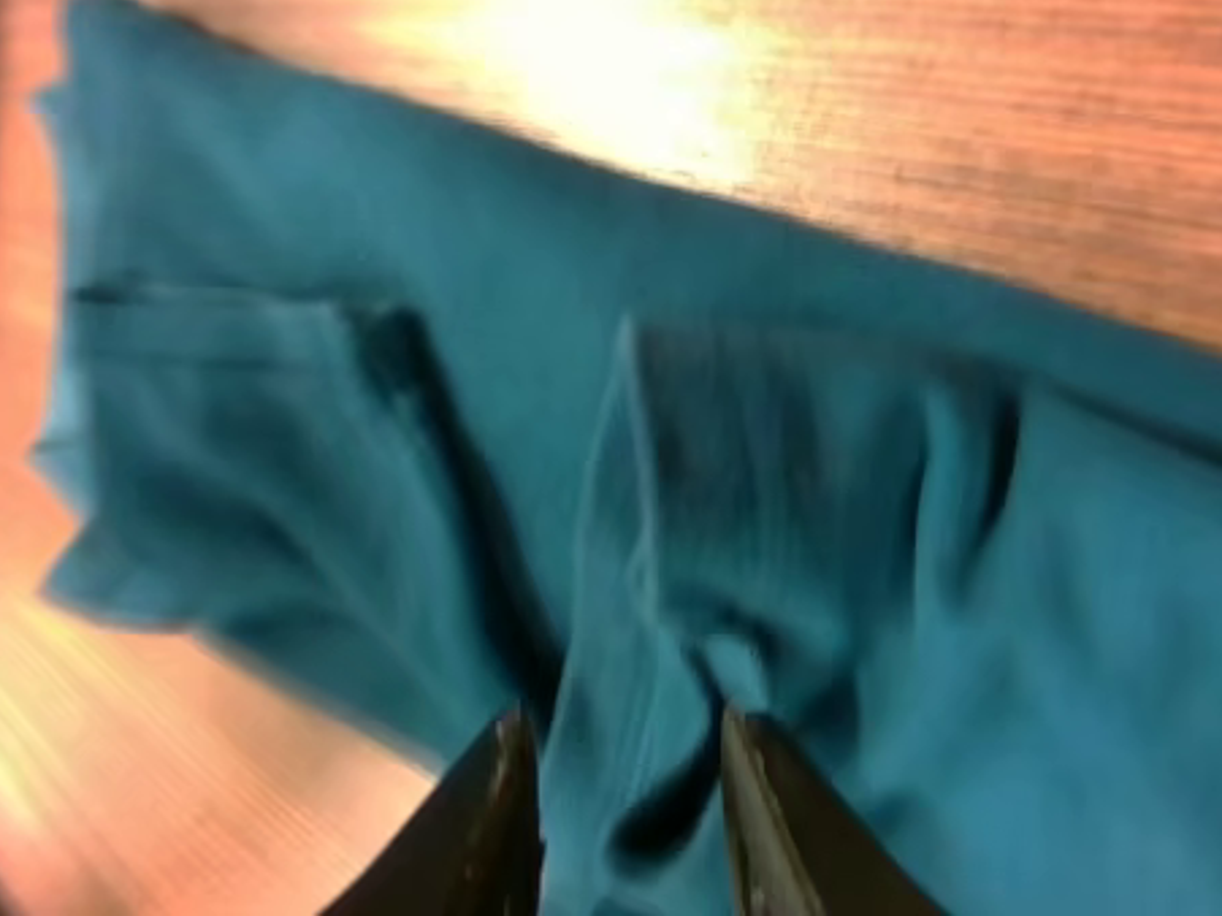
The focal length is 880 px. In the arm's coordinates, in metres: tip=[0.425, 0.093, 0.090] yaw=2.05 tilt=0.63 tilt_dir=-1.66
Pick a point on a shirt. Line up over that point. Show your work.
Shirt: at (930, 565)
Spot straight below the gripper: (905, 557)
Offset right in the image ≈ 0.005 m
Offset up in the image ≈ -0.001 m
Image right, in the arm's axes = (cos(yaw), sin(yaw)) = (cos(2.05), sin(2.05)) = (-0.461, 0.887)
Image up, in the arm's axes = (-sin(yaw), cos(yaw)) = (-0.887, -0.461)
Move = offset right * image right + offset up * image up = 0.005 * (-0.461, 0.887) + (-0.001) * (-0.887, -0.461) = (-0.001, 0.005) m
Target = tip + move = (0.425, 0.093) + (-0.001, 0.005) = (0.424, 0.098) m
Distance to move = sqrt((-0.001)^2 + 0.005^2) = 0.005 m
Lined up to begin with (within 0.02 m)? 0.005 < 0.02, so yes
